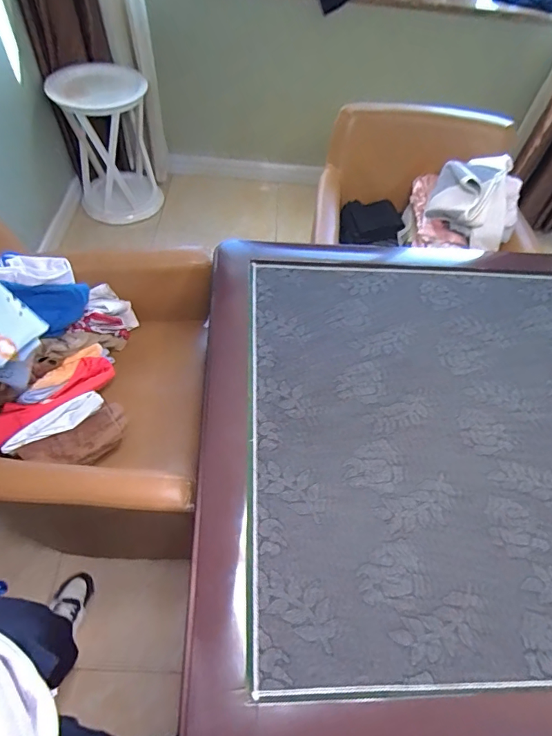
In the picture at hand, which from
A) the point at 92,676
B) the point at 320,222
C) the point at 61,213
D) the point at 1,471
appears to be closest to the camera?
the point at 1,471

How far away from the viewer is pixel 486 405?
32.56 inches

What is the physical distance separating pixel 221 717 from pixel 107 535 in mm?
889

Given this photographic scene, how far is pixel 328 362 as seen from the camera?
0.850 meters

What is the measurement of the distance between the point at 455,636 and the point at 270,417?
1.377 ft

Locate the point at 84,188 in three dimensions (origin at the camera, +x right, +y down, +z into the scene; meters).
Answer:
(-0.906, -0.851, 2.054)

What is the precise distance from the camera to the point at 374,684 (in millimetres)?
562

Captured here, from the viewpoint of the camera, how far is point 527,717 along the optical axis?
21.59 inches

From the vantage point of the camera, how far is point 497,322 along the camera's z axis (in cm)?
94.0

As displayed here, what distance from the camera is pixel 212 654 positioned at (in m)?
0.574

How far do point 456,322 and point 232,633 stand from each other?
733 millimetres

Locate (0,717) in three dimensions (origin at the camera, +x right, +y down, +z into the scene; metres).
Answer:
(-0.199, 0.252, 0.313)

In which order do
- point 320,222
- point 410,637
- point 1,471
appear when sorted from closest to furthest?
point 410,637
point 1,471
point 320,222

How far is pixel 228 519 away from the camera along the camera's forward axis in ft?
2.297

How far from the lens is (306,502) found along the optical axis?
694 mm

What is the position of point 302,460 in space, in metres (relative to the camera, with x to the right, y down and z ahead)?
(0.045, 0.155, 0.732)

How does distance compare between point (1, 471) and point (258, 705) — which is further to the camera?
point (1, 471)

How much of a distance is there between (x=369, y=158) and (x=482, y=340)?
33.41 inches

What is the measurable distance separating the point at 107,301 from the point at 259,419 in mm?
580

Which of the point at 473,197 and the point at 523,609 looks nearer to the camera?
the point at 523,609

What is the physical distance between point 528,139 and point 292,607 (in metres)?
2.370

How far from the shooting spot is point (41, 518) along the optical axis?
1.286m

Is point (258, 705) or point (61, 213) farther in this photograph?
point (61, 213)
